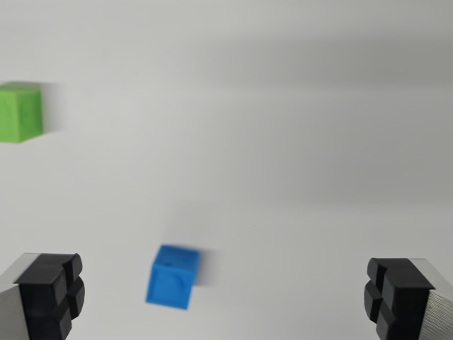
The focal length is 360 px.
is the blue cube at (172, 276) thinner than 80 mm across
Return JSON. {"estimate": true}
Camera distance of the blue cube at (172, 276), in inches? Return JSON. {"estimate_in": 17.2}
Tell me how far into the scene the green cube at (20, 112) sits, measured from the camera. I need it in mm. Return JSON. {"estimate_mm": 390}
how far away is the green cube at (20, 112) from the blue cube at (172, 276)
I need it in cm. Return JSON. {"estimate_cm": 25.2}
